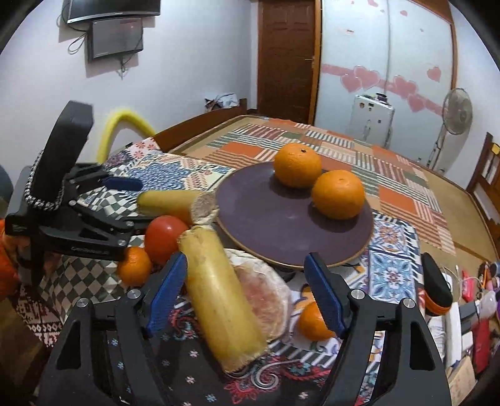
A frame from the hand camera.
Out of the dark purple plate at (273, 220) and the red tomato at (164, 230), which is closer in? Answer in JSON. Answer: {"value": "red tomato"}
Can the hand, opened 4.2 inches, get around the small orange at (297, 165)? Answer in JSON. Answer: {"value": true}
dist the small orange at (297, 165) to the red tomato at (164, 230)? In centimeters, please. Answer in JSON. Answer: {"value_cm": 17.2}
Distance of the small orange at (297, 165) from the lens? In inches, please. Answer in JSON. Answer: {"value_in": 9.2}
